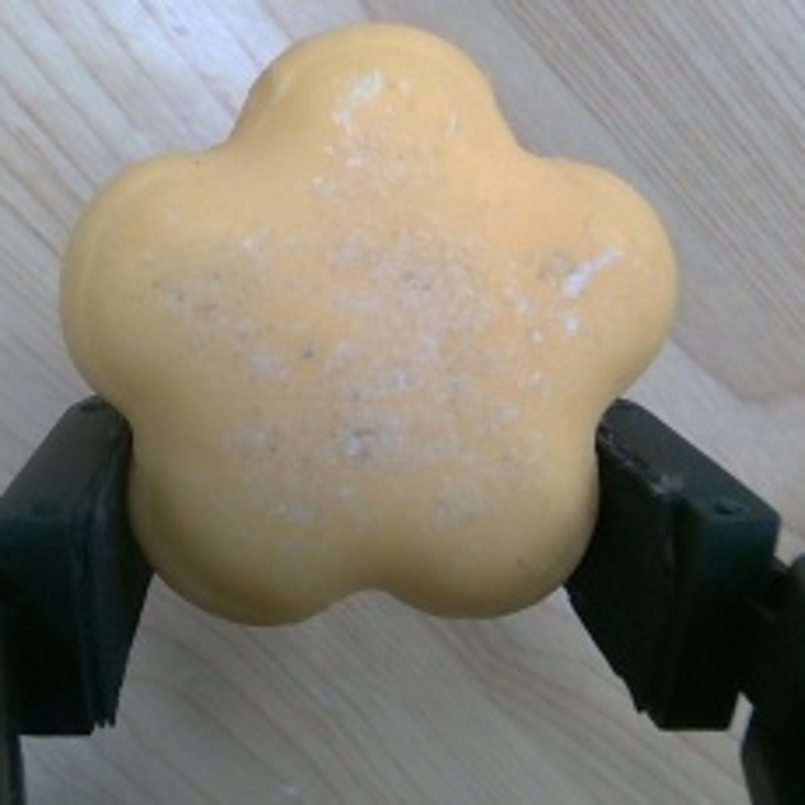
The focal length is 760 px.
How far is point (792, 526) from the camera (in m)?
0.14
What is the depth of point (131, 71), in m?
0.13
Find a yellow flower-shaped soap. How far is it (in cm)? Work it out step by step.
Location: (365, 299)
Opposite edges: (129, 170), (585, 535)
Apparent size = √((585 − 129)² + (535 − 170)²) = 584 px
Real size ≈ 5.7 cm
Depth = focal length × real size ÷ apparent size = 760 × 5.7 ÷ 584 = 7.4 cm
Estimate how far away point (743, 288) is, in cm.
13.9
